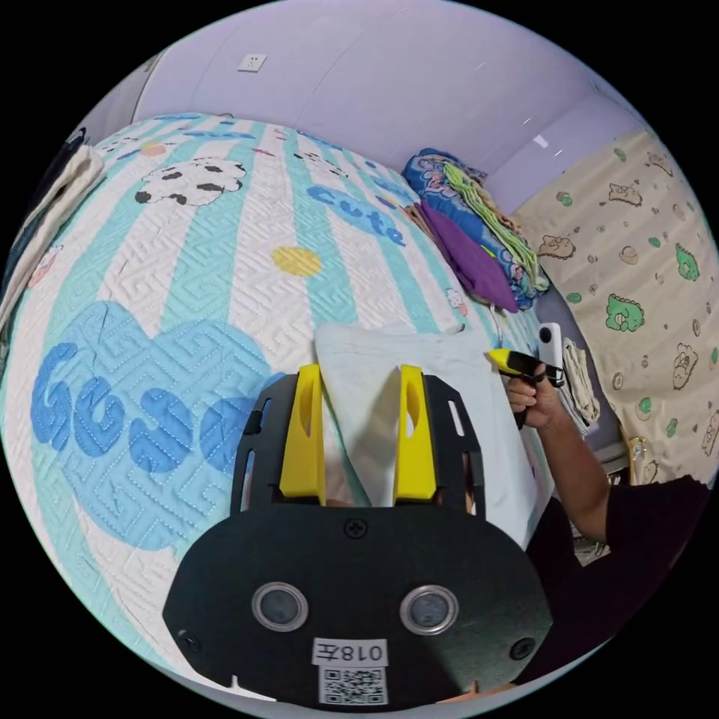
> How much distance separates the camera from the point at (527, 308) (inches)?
35.6
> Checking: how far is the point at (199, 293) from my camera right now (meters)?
0.144
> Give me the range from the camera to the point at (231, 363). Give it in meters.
0.139
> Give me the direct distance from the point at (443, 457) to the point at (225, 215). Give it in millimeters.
317
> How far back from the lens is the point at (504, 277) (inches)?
22.5
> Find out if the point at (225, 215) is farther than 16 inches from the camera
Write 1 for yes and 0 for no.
0
